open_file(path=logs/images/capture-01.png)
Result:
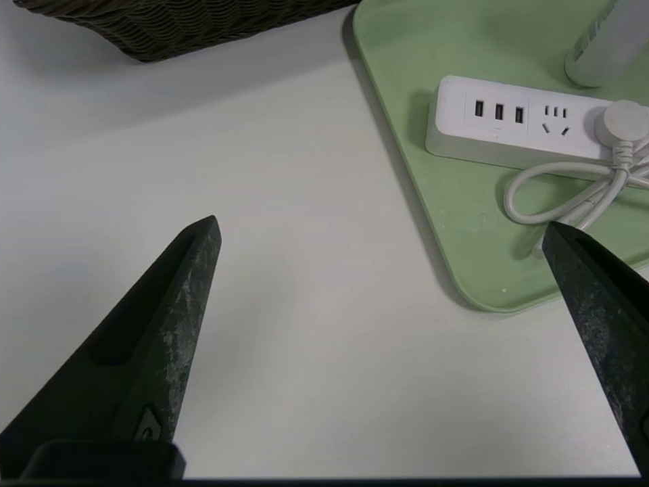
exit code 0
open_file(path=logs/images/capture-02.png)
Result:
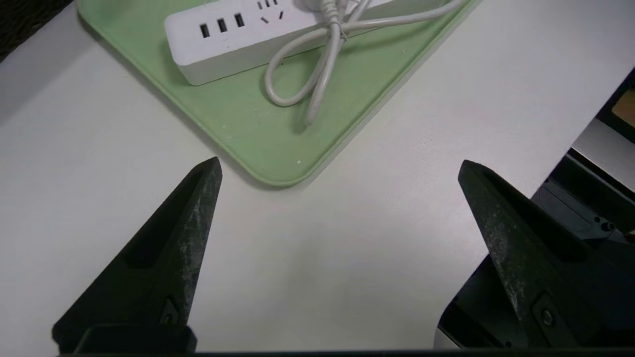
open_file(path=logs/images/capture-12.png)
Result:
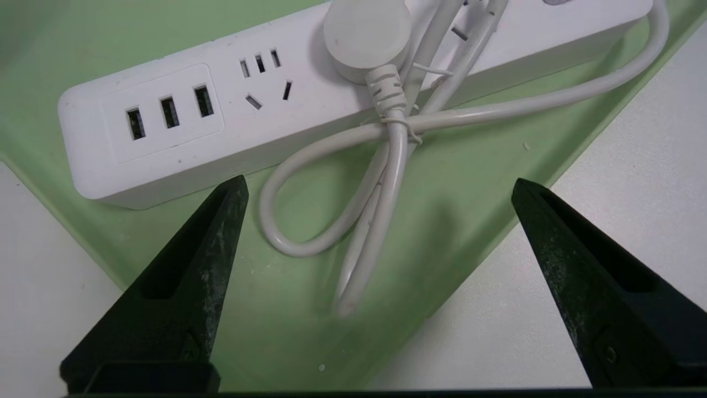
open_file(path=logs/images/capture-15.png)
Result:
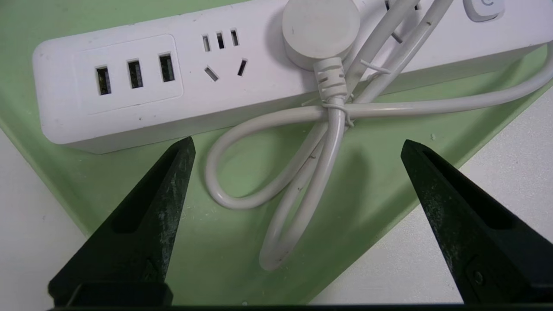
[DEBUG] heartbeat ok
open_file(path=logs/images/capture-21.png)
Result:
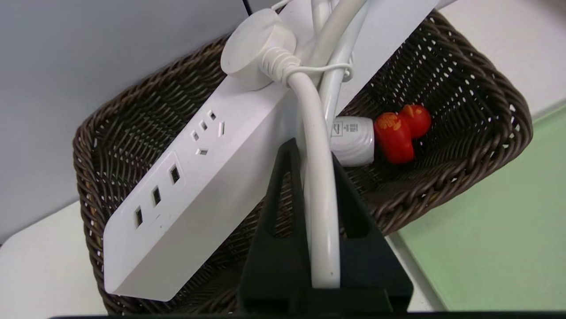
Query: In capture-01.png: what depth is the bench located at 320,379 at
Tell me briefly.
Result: About 28.0 cm from the camera.
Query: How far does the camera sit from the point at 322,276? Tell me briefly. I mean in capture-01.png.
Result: Close to 29.8 cm.
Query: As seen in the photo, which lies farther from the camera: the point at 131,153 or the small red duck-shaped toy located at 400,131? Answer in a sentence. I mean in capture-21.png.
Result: That's the point at 131,153.
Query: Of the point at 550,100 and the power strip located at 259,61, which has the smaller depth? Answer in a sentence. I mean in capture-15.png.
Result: That's the power strip located at 259,61.
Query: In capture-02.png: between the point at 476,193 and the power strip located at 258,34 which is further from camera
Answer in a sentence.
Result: It's the power strip located at 258,34.
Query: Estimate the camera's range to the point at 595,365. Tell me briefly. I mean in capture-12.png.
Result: Roughly 8.0 cm from the viewpoint.
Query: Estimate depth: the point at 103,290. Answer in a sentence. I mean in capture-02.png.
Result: It's about 6.9 cm away.
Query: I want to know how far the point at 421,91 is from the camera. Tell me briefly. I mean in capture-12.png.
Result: Roughly 13.2 cm from the viewpoint.
